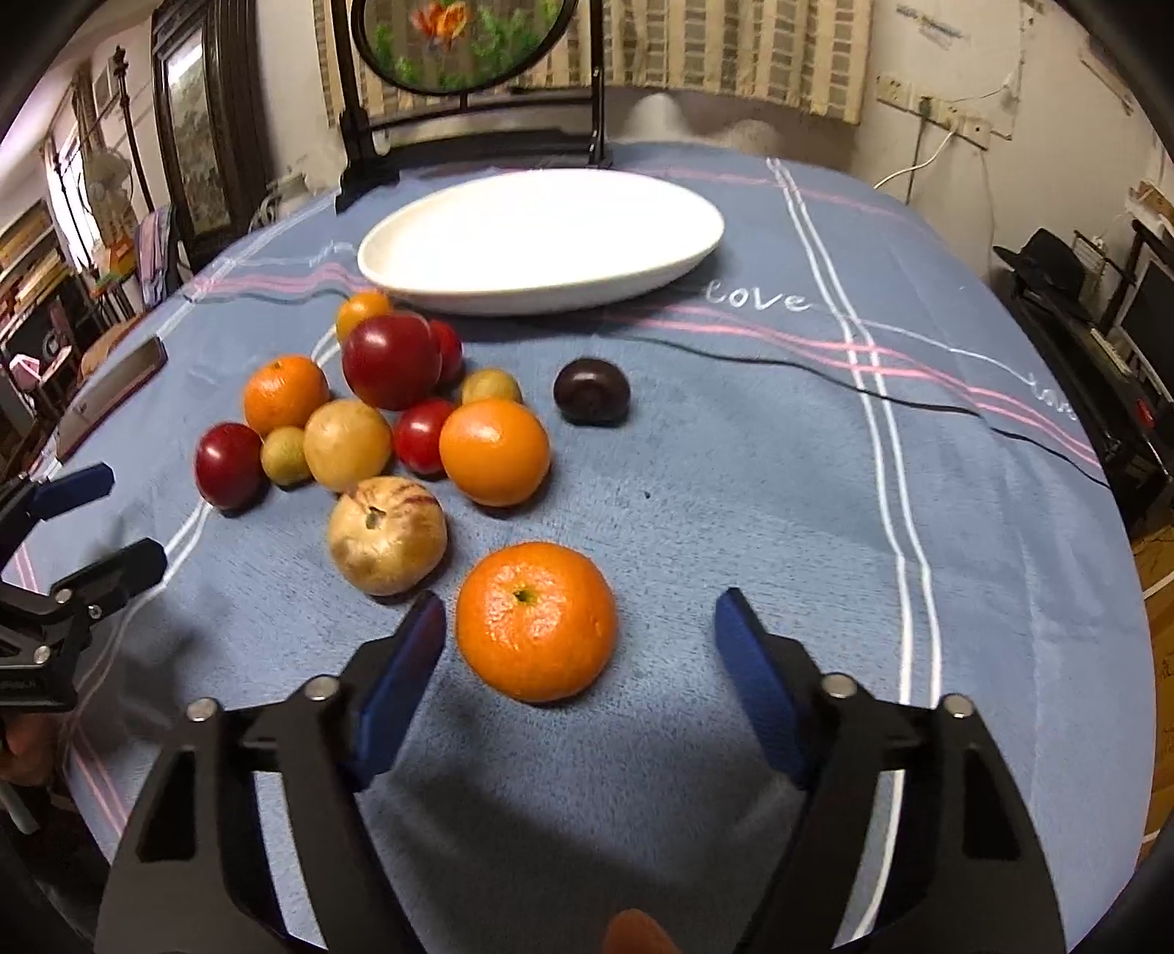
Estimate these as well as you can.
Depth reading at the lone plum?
17.6 centimetres.
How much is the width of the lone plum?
3.2 centimetres.
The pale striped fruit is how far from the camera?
12.8 centimetres.
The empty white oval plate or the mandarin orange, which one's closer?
The mandarin orange.
